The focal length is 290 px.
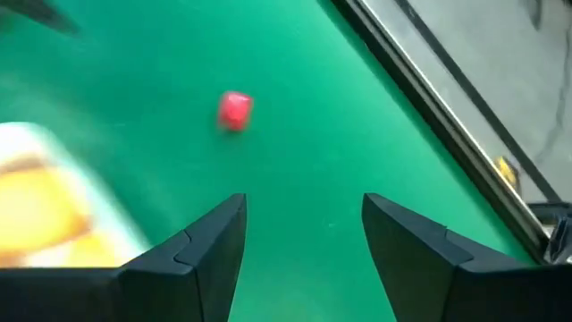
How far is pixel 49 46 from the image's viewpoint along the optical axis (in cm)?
25.9

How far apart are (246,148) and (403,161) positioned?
168mm

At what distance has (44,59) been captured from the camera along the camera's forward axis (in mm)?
255

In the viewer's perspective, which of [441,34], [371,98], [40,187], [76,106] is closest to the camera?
[40,187]

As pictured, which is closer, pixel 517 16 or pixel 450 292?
pixel 450 292

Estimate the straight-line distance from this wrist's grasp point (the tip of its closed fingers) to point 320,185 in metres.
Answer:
0.177

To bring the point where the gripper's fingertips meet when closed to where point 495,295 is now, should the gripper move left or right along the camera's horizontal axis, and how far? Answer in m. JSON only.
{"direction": "right", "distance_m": 0.027}

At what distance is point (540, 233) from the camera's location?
12.42 inches

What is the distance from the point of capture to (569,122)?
1594 mm

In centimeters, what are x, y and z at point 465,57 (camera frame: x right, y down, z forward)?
(95.4, -55.3, 152.3)

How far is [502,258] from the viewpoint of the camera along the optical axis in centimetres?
6.2

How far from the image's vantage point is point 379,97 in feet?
1.059

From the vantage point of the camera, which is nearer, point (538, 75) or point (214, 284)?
point (214, 284)

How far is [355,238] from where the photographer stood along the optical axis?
0.918 ft

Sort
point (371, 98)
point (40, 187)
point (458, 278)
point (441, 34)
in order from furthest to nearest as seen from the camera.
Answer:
1. point (441, 34)
2. point (371, 98)
3. point (40, 187)
4. point (458, 278)

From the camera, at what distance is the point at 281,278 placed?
25.7cm

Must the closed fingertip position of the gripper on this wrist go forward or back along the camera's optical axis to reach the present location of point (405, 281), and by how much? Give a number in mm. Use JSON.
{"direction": "back", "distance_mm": 28}

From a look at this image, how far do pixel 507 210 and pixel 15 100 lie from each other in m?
0.488

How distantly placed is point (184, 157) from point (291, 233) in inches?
4.72

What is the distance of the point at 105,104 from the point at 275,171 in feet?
0.540

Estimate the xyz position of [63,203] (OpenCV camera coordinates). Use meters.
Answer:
(-0.147, 0.028, 0.190)

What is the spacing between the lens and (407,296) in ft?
0.267

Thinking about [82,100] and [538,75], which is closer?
[82,100]

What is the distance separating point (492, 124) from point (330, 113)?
1.557 meters

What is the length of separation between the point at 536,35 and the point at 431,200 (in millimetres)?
2050

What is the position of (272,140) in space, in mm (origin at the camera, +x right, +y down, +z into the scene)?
(-13, -21, 284)

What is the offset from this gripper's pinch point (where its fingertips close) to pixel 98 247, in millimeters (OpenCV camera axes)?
(-139, 40, 88)
